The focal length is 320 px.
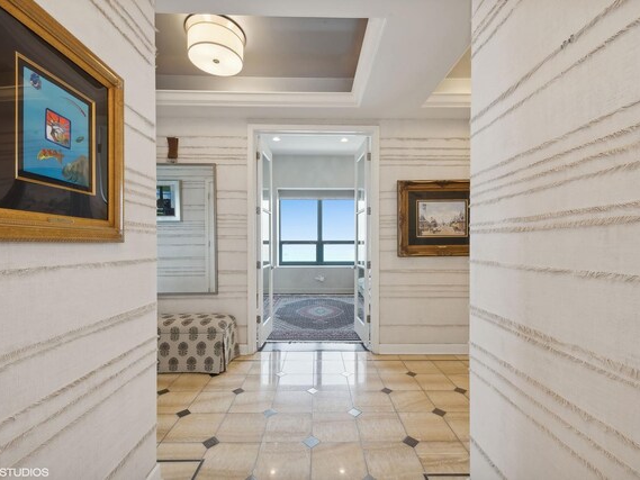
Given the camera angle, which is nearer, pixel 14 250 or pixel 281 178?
pixel 14 250

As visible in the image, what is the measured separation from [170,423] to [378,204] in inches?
104

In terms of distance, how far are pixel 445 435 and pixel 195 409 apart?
1.73 metres

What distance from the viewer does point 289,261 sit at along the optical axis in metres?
7.02

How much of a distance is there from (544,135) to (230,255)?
3002 millimetres

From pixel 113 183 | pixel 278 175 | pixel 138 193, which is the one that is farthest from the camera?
pixel 278 175

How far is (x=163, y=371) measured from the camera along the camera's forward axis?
2925 millimetres

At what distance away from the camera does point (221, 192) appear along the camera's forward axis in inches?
135

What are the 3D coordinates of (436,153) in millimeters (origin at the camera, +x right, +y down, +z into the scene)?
(1265, -937, 3467)

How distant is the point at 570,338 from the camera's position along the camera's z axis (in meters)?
0.87

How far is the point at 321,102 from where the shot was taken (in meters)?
3.12

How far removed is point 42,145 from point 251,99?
254 cm

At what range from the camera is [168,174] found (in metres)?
3.40

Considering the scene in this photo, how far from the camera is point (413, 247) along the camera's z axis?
3435 millimetres

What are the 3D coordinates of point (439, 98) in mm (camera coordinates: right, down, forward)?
(1172, -1393, 3152)

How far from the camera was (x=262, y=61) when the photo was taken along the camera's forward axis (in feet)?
9.69

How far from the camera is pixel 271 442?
1948 millimetres

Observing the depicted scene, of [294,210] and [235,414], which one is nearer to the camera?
[235,414]

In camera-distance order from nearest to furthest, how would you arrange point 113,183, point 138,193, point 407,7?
point 113,183
point 138,193
point 407,7

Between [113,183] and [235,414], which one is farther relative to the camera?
[235,414]

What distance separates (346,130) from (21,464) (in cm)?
333

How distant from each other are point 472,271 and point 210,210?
8.98 feet

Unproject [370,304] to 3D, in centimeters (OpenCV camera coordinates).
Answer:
(56, 70, 352)
